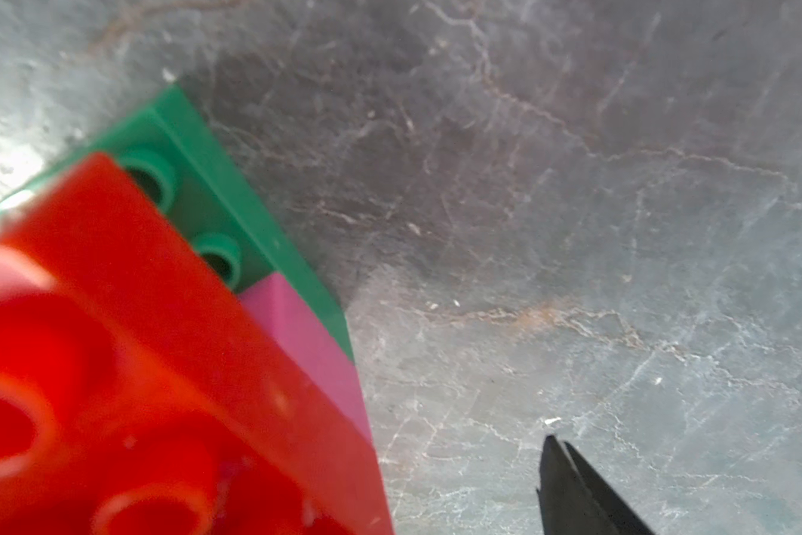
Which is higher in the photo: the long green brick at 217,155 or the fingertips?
the long green brick at 217,155
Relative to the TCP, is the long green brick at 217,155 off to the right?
no
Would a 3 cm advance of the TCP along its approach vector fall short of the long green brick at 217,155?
no
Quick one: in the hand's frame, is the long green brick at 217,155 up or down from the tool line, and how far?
up 6.9 cm
